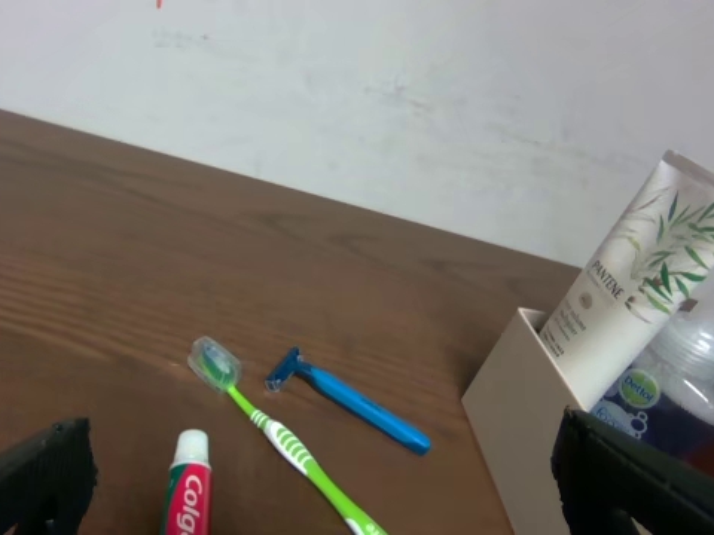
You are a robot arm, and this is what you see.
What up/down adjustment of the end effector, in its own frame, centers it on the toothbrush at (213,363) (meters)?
Move 0.121 m down.

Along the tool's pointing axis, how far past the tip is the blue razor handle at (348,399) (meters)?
0.181 m ahead.

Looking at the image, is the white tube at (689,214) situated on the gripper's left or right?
Easy: right.

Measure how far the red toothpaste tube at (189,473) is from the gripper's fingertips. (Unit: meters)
I estimate 0.170 m.

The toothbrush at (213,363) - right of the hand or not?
No

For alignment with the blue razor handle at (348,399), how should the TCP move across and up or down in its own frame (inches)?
You'd move 0.9 in right and 5.8 in down.

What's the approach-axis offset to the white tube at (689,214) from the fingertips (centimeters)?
Roughly 15.3 cm ahead of the tips.

